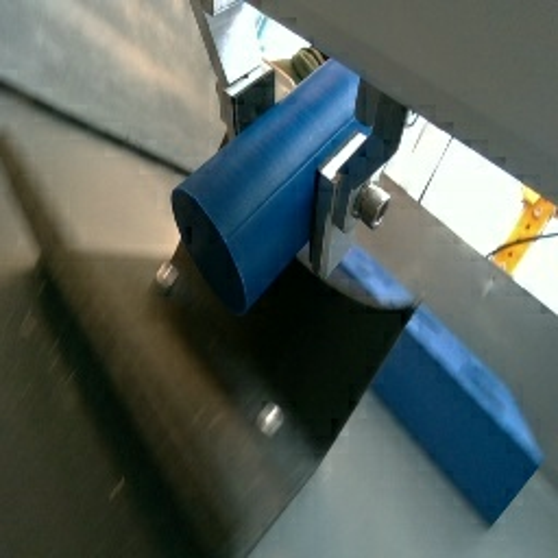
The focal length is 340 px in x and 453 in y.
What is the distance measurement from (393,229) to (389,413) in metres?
0.35

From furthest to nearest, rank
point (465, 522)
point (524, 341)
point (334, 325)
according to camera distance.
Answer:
point (524, 341) > point (465, 522) > point (334, 325)

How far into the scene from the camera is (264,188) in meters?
0.11

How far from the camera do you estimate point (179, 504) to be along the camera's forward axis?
0.327 ft

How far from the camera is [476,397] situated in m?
0.24

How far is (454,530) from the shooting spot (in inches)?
7.88

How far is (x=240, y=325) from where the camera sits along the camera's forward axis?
0.18 m

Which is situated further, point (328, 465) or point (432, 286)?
point (432, 286)

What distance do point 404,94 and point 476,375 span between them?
31.3 centimetres

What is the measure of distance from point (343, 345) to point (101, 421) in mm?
98

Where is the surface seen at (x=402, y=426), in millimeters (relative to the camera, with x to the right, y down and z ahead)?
(101, 86, 263)

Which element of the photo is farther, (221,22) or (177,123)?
(177,123)

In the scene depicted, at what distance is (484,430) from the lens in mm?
236

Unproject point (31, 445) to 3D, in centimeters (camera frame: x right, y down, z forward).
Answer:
(-6.4, 3.3, 9.0)

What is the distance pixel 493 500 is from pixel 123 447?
248 mm

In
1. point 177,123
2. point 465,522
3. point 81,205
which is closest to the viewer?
point 81,205

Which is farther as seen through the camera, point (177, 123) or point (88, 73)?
point (177, 123)

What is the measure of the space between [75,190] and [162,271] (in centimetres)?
8.1

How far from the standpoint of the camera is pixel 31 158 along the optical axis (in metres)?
0.20

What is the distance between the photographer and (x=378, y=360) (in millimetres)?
146

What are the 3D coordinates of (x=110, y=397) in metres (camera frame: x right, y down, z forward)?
(-0.055, 0.030, 0.114)

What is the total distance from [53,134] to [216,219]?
0.20 m

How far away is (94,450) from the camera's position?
0.326 feet
